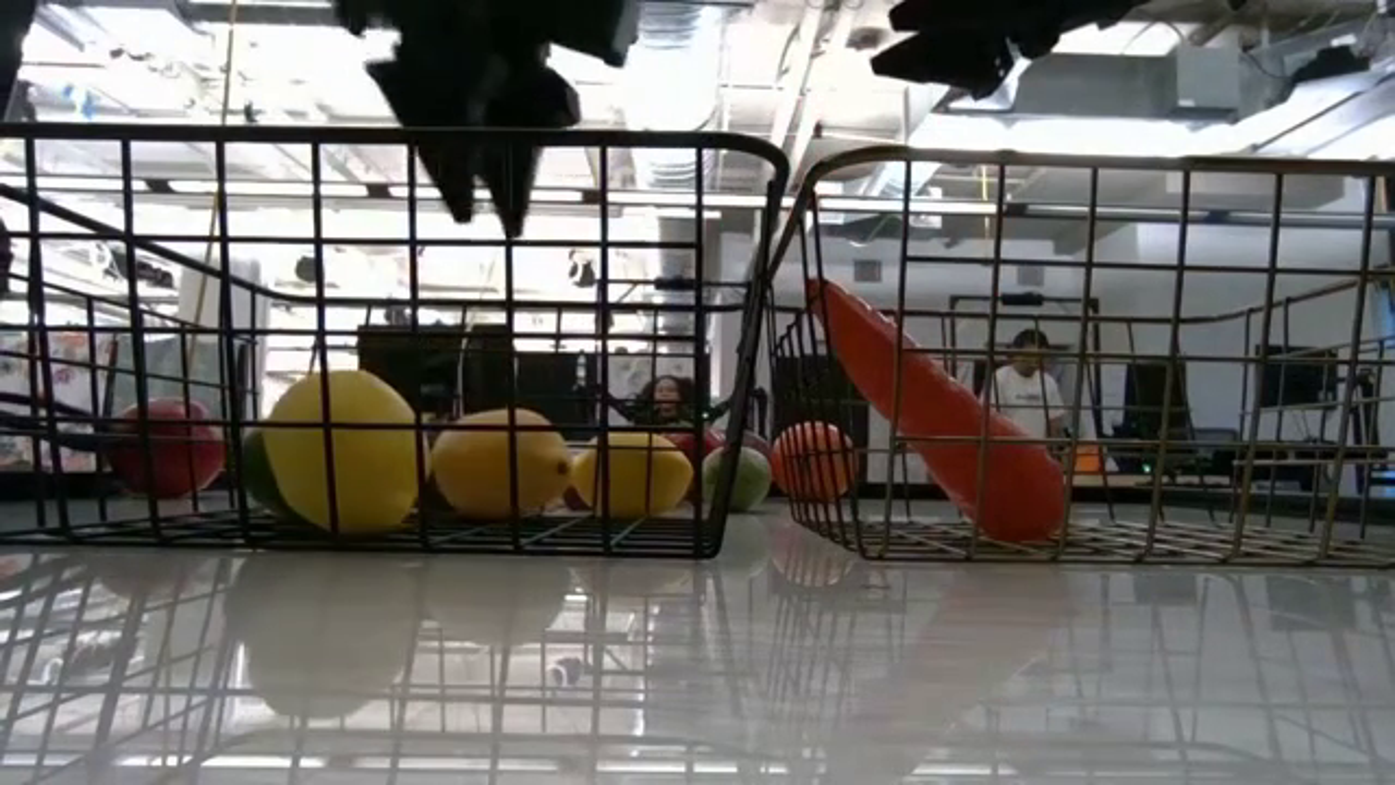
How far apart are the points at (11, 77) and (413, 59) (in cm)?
27.1
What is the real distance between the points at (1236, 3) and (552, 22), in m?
0.393
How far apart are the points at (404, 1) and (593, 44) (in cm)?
11.0
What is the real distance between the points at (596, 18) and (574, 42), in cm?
3.7
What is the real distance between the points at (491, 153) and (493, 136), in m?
0.010
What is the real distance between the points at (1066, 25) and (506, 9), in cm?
31.3
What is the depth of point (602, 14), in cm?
34.5
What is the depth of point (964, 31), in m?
0.458
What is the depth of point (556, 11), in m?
0.346
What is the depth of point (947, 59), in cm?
45.7
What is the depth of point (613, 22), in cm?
34.8
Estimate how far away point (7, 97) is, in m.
0.394
